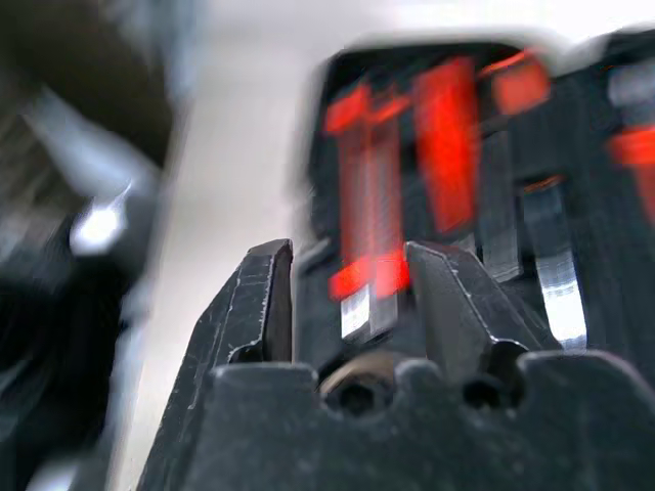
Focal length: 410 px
Operator: How far away does the spot at <535, 57> sit from the point where this was shot? Roughly is fine.
Robot: Approximately 9 inches.
Operator: What's the camera depth reading for the spot at <470, 184>? Roughly is fine.
Robot: The camera is 8 inches from the spot at <470, 184>.
Operator: Checking: how far is the spot at <404, 147> from my camera right now? Roughly is fine.
Robot: Looks like 9 inches.
